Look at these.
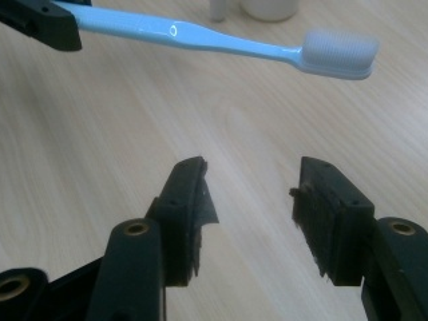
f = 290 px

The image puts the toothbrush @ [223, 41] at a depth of 0.132 m.
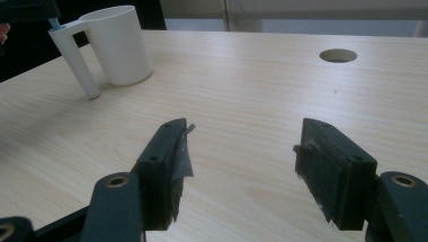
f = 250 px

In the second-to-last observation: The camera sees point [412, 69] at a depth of 0.289 m.
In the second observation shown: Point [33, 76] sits 0.471 m from the camera.
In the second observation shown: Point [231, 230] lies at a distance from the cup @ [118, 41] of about 0.280 m.
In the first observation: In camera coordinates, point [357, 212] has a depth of 0.069 m.
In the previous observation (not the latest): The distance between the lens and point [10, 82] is 0.295 m.
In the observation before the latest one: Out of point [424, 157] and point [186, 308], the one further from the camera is point [424, 157].
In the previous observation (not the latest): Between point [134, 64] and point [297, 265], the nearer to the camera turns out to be point [297, 265].
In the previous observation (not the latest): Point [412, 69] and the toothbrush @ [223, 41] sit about 0.257 m from each other.
